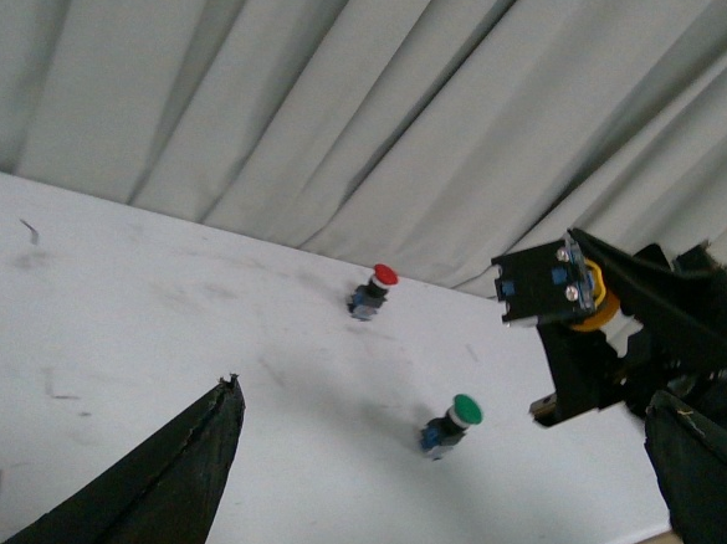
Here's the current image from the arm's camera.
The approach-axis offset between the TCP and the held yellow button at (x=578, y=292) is 92 millimetres.
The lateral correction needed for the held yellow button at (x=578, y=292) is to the right.
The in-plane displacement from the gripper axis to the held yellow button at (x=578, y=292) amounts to 65 millimetres to the right and 34 millimetres down.
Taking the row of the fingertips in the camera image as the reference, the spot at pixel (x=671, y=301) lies above it.
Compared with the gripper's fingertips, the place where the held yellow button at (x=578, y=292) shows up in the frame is higher.
